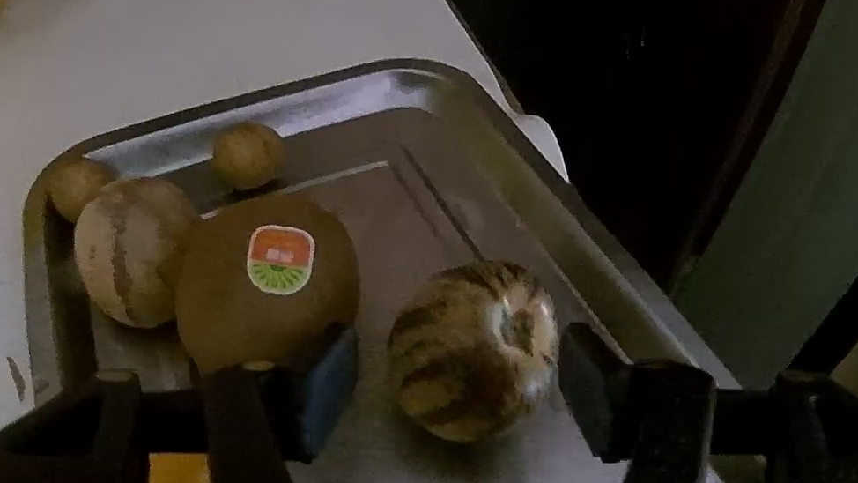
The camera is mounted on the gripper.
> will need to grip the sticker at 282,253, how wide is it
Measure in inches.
roughly 0.7 in
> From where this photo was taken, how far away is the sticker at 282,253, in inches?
6.8 in or so.
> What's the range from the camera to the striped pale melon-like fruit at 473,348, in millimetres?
It's about 164 mm away.
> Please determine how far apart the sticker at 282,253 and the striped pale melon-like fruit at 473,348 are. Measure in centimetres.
Close to 5.7 cm.
